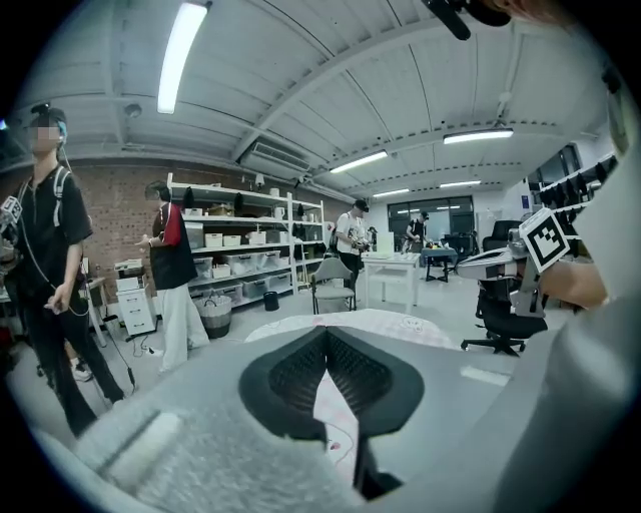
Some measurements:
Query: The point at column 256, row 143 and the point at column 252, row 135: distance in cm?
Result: 18
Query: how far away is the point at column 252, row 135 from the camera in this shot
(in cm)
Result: 181
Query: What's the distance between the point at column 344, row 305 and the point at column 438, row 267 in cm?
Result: 384
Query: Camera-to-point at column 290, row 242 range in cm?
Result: 281
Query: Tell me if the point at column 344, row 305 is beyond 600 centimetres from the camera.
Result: no
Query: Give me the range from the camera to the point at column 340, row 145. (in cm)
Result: 257
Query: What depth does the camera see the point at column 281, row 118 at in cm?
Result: 175
